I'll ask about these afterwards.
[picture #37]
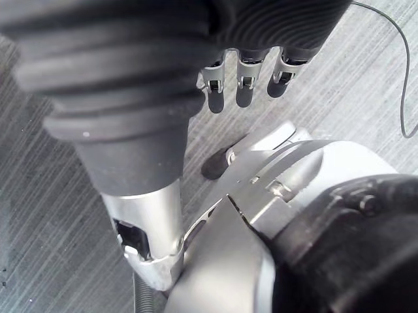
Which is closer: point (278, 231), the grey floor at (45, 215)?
point (278, 231)
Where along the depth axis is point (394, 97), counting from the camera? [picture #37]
approximately 56.8 cm
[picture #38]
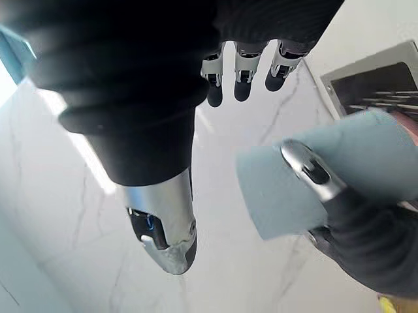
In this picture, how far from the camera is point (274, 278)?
approximately 79.1 cm
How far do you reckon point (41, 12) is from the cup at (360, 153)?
approximately 22.0 cm
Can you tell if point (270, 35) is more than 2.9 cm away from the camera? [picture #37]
yes
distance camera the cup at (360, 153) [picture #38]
approximately 17.3 cm
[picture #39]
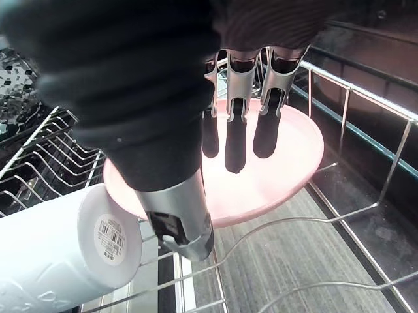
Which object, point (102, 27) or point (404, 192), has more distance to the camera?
point (404, 192)
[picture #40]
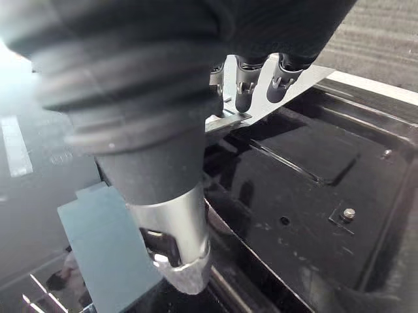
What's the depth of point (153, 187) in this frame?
approximately 6.0 cm
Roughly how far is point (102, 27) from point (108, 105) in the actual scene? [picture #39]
approximately 1.8 cm
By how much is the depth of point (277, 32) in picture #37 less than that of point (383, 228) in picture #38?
8.9 cm
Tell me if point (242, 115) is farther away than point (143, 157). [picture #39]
yes
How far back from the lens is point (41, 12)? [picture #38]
approximately 4.6 cm
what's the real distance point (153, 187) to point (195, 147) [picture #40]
approximately 1.8 cm
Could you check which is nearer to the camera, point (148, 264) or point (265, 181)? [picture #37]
point (148, 264)
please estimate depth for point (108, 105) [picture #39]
approximately 5.3 cm
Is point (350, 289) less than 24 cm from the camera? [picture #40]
yes
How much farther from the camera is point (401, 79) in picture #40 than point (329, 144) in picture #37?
35.1 cm
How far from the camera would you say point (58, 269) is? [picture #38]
approximately 85.7 cm
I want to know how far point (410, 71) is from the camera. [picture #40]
approximately 44.9 cm
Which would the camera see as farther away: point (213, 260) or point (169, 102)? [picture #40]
point (213, 260)
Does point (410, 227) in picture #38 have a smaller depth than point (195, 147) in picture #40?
no
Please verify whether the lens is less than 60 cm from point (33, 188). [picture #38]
no
